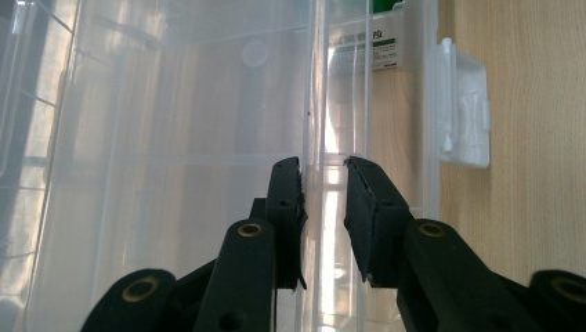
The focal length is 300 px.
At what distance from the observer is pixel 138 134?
0.249 metres

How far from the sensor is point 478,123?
7.30 inches

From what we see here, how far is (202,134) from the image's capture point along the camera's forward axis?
23.0 cm

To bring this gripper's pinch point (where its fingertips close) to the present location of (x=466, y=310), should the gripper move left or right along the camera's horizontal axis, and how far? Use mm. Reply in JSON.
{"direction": "right", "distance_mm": 18}

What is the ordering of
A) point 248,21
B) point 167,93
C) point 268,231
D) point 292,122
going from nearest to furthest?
point 268,231 < point 292,122 < point 248,21 < point 167,93

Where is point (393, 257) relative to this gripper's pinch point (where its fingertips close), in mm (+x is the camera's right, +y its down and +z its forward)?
(17, 18, -32)

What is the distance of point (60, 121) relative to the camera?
10.07 inches

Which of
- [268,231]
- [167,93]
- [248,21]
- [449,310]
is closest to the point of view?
[449,310]

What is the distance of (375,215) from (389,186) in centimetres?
1.3

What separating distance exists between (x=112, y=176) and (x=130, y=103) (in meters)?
0.064

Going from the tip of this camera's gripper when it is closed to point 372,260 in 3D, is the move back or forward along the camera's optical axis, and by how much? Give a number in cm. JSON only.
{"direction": "back", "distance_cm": 3.1}

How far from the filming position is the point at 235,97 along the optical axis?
222mm

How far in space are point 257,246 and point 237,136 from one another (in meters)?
0.159

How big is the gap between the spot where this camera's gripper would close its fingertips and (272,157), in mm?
96

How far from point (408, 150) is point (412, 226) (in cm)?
19.2

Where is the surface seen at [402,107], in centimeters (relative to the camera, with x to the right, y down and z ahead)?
(9.5, -5.0, 25.8)

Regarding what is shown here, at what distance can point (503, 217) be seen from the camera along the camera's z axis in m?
0.221

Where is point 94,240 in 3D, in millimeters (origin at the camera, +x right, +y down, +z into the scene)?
(-165, 63, 248)

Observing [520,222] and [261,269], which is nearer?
[261,269]

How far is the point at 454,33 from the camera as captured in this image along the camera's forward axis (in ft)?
0.826

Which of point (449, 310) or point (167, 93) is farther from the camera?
point (167, 93)

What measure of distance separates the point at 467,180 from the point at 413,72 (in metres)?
0.101

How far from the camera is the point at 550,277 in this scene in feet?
0.201

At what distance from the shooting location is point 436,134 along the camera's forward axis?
0.516 ft

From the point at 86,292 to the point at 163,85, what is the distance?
0.182 meters

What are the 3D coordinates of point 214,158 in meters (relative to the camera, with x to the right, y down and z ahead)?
(-0.058, -0.005, 0.223)

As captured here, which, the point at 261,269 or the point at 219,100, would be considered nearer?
the point at 261,269
